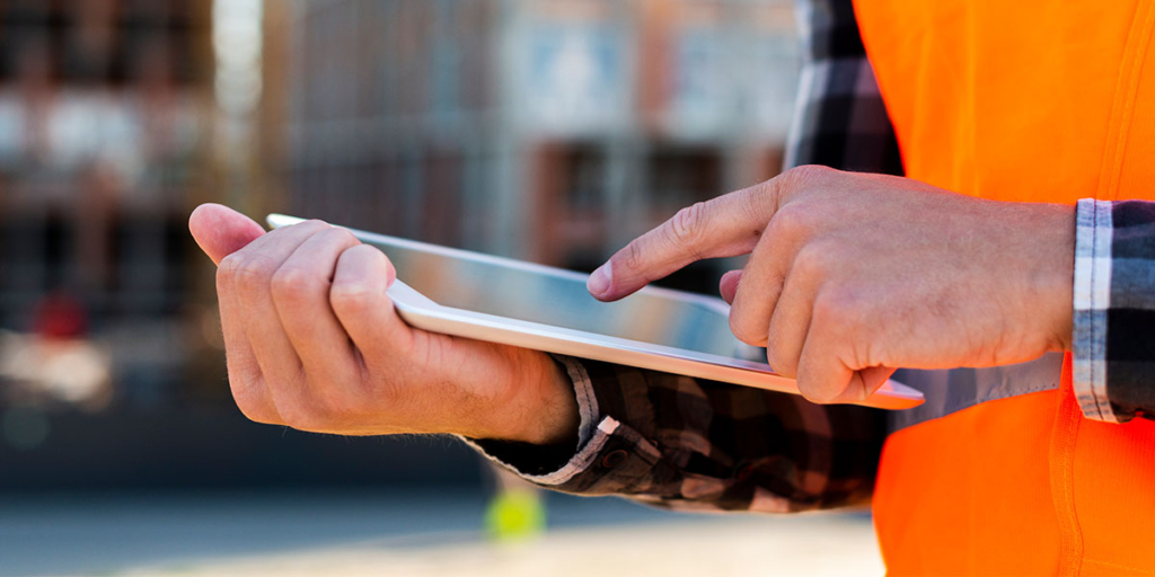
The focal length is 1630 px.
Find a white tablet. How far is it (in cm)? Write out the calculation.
Pixel: (578, 317)
Edges: (269, 220), (919, 399)
Size in the image = √((919 − 269)² + (399 − 220)²) = 674 px
Real size ≈ 23.5 cm
Distance = focal length × real size ÷ size in the image = 1630 × 23.5 ÷ 674 = 56.8 cm
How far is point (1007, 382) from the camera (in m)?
0.533
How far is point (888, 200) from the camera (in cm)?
46.6
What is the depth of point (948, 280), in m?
0.453
